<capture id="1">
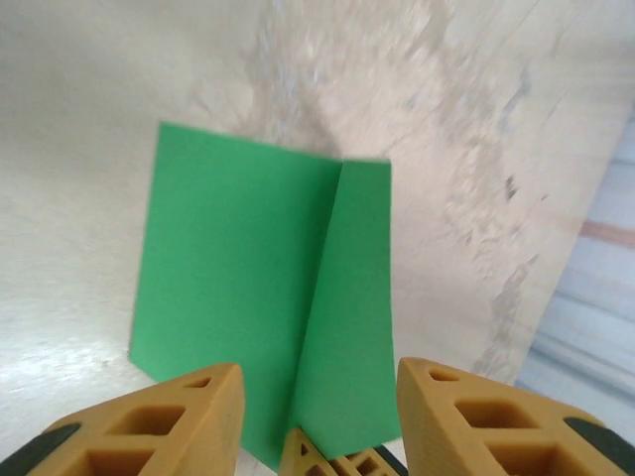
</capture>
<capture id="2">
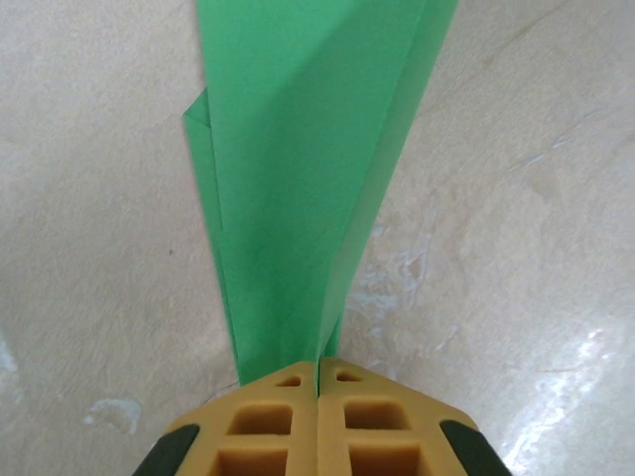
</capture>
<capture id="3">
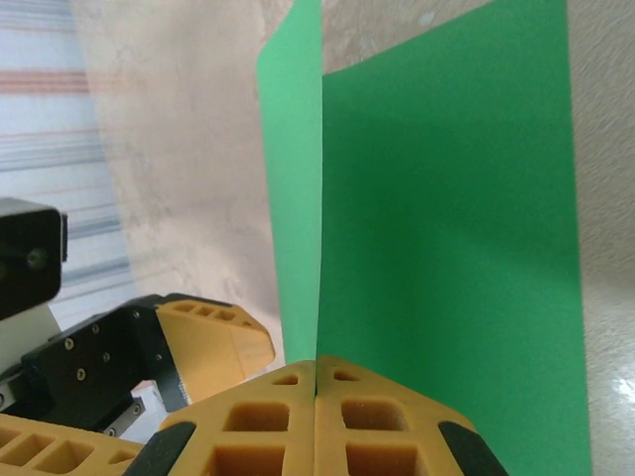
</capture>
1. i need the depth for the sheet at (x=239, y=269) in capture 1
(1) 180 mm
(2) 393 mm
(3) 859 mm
1
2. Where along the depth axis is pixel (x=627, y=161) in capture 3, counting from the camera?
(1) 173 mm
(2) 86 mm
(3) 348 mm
2
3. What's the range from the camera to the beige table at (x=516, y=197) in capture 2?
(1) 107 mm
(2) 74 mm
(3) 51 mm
1
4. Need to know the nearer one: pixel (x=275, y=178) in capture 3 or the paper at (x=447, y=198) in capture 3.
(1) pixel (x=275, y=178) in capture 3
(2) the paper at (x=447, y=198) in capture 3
2
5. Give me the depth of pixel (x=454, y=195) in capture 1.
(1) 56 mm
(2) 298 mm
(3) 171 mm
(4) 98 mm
2
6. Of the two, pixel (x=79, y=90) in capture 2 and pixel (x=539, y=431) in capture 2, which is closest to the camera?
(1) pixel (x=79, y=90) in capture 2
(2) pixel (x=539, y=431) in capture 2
2
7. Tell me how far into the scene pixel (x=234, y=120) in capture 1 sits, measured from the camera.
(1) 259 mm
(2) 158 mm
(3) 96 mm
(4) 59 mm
2
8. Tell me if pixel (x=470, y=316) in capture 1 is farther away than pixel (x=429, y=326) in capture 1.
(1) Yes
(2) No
1
